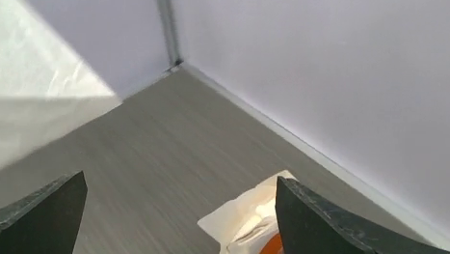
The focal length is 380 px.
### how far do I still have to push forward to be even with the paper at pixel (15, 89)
Close to 9.5 cm.

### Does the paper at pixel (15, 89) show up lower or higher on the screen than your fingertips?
In the shot, the paper at pixel (15, 89) appears higher than the fingertips.

